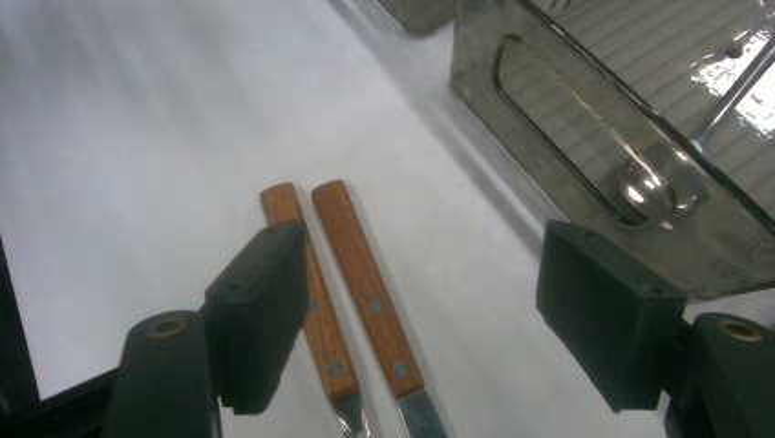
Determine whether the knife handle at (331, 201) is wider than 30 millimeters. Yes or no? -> No
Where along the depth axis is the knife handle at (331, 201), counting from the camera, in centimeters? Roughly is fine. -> The estimated depth of the knife handle at (331, 201) from the camera is 18 centimeters.
